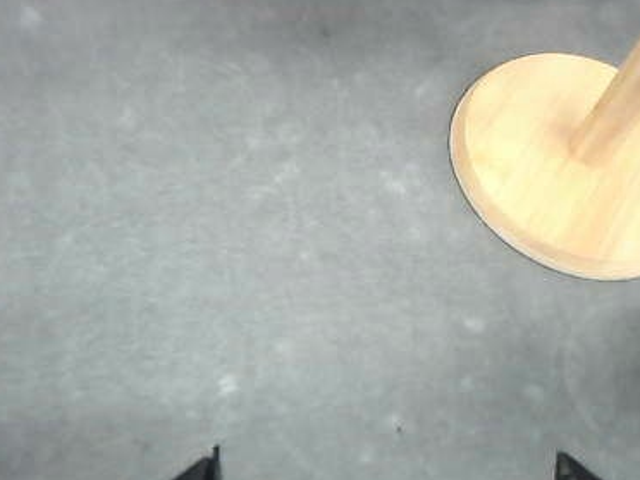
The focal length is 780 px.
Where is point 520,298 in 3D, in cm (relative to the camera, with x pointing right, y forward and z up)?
(10.3, 39.6, -3.0)

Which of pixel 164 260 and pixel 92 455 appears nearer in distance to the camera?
pixel 92 455

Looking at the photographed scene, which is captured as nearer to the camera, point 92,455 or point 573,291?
point 92,455

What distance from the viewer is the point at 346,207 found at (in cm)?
41.1

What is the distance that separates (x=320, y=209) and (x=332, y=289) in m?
0.05

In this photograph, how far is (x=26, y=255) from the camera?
1.222ft

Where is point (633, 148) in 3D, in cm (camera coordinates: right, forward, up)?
(18.1, 44.2, 5.3)

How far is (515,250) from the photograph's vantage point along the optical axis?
0.41m

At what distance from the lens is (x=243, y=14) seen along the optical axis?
0.47m

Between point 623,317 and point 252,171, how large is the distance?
20.9cm

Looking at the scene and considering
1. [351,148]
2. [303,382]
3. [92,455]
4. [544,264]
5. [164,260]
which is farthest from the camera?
[351,148]

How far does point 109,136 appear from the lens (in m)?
0.41

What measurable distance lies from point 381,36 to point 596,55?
0.14 m

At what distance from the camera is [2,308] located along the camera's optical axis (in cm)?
35.7

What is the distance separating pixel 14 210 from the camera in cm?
38.4

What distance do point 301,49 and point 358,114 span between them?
55 mm

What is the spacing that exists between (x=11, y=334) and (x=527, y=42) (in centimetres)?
34.5

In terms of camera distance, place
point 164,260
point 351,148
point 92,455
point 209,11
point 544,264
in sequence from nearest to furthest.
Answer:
point 92,455 → point 164,260 → point 544,264 → point 351,148 → point 209,11

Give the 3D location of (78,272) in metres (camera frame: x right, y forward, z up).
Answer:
(-0.110, 0.371, -0.016)

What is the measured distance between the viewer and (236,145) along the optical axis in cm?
42.2

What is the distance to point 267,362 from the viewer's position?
35.9 cm

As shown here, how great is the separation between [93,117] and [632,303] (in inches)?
11.68

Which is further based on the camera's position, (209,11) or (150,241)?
(209,11)
